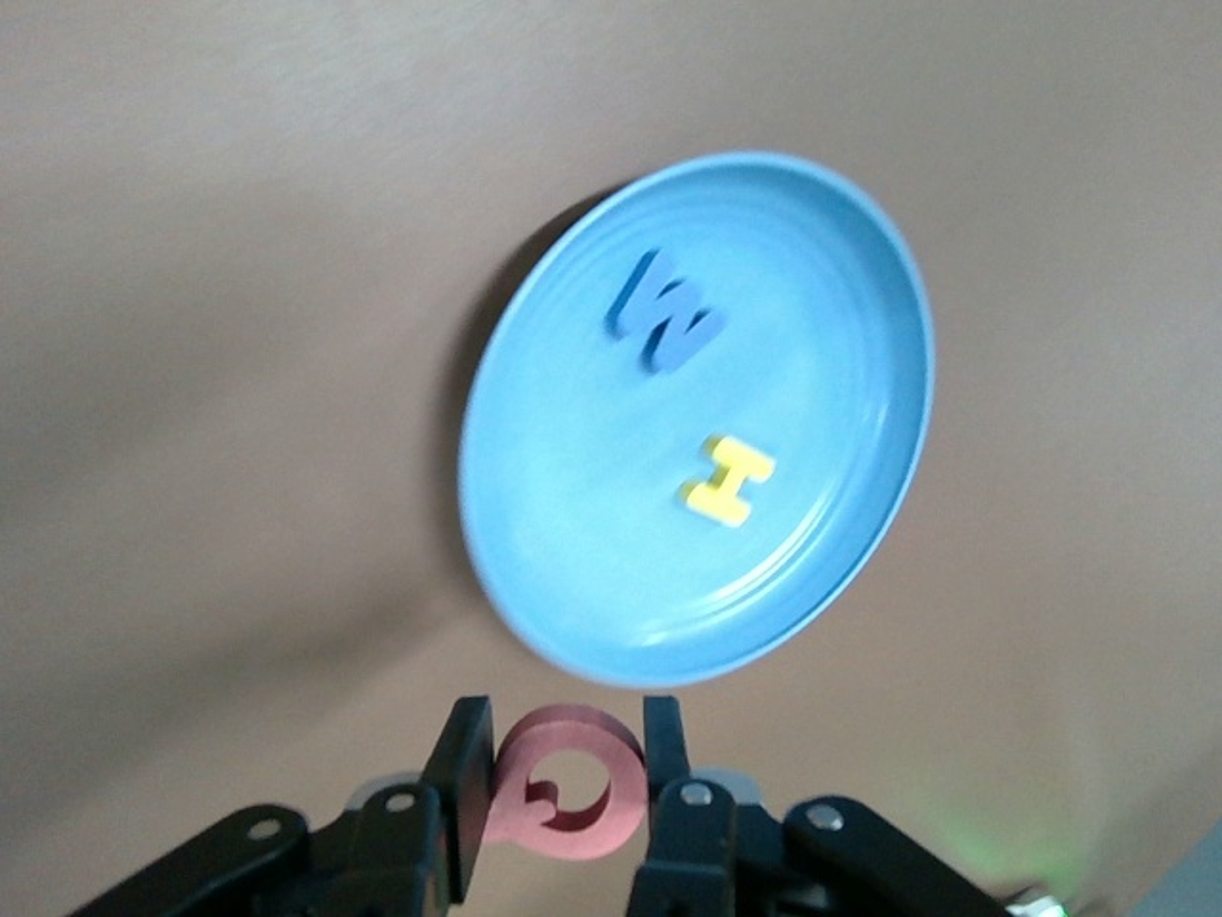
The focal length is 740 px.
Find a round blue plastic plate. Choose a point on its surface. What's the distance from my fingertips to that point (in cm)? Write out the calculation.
Where the fingertips would meet: at (566, 730), depth ≈ 16.4 cm
Round blue plastic plate: at (631, 587), depth ≈ 28.8 cm
Forward = object depth − fingertip depth = 28.8 − 16.4 = 12.4 cm
Right of the fingertips ≈ 1.7 cm
Down from the fingertips ≈ -1.1 cm
Total distance = √(forward² + right² + down²) = √(12.4² + 1.7² + (-1.1)²) = 12.6 cm
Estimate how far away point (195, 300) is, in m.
0.200
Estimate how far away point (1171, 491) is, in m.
0.466
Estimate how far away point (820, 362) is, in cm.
29.5
